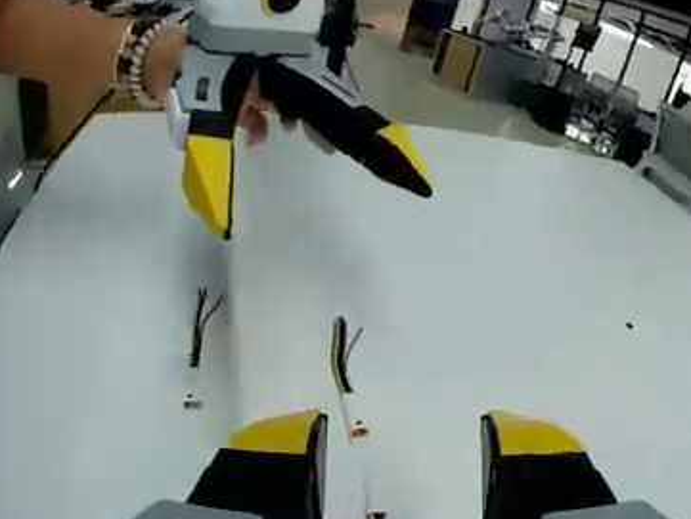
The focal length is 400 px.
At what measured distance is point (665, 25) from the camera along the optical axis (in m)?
3.720

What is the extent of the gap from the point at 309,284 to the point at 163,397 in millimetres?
143

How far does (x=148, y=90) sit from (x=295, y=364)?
0.696 feet

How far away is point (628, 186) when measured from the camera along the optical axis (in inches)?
28.18

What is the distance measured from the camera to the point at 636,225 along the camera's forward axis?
0.548m

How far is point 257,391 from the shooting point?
0.753 ft

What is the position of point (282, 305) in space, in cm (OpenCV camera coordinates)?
(-4.6, 3.3, 29.0)

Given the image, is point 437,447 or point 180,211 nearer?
point 437,447

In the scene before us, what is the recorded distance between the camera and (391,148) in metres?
0.225

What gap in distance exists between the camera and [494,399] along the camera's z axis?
0.248m

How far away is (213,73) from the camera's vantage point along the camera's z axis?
8.02 inches

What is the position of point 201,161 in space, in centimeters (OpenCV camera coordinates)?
(-6.3, -4.1, 16.5)

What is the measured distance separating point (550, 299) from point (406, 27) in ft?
19.843

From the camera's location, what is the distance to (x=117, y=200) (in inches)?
14.11

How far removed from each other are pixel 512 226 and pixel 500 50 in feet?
15.212

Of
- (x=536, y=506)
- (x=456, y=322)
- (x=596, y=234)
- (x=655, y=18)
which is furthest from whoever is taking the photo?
(x=655, y=18)

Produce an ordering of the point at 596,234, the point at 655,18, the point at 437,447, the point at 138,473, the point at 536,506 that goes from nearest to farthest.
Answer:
the point at 536,506, the point at 138,473, the point at 437,447, the point at 596,234, the point at 655,18

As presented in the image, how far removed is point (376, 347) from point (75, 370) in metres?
0.204

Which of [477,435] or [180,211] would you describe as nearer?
[477,435]

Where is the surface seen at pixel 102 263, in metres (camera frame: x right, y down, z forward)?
(-0.199, 0.005, 0.287)

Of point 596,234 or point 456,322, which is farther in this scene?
point 596,234

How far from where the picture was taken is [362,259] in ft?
1.148

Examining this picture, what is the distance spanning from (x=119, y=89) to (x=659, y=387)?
1.639 feet
